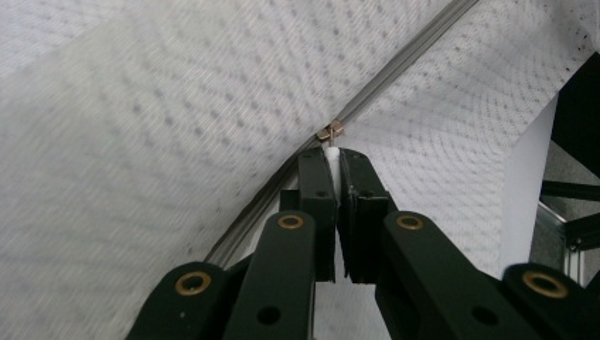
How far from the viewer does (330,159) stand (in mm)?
102

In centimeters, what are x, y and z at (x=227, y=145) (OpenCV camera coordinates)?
(-2.9, -1.0, 12.2)

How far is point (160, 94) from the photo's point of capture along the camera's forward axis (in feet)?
0.373

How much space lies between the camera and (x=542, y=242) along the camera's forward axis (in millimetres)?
1039

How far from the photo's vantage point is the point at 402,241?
0.065 metres

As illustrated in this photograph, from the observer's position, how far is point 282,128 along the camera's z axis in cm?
12.0

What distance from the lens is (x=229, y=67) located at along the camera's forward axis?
122 millimetres

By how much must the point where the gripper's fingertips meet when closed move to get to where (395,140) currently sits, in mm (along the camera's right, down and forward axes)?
(41, -18, 54)

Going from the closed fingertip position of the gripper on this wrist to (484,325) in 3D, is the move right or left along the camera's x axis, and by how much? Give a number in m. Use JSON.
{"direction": "right", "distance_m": 0.018}

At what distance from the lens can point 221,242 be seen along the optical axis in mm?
109

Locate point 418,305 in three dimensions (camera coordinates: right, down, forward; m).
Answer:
(0.021, 0.024, 0.055)

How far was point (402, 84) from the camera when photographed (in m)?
0.162

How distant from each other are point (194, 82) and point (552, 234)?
4.399 ft

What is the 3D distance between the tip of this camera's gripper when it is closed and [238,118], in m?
0.043

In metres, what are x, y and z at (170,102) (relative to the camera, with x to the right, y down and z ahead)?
(-0.049, -0.025, 0.115)

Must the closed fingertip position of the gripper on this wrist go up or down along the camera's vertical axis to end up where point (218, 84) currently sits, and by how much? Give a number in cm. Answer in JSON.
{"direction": "up", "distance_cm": 3.6}

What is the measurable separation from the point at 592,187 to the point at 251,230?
121.9 cm

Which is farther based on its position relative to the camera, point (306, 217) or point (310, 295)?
point (306, 217)

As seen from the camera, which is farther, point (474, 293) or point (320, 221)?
point (320, 221)

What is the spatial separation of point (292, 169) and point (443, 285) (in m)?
0.071

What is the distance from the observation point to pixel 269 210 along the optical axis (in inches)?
4.45

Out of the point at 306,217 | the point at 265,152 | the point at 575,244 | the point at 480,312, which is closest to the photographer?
the point at 480,312

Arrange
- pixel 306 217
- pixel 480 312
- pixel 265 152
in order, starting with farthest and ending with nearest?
pixel 265 152 → pixel 306 217 → pixel 480 312

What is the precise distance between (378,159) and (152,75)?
4.36 inches

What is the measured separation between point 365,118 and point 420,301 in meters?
0.112

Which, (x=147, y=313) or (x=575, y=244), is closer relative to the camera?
(x=147, y=313)
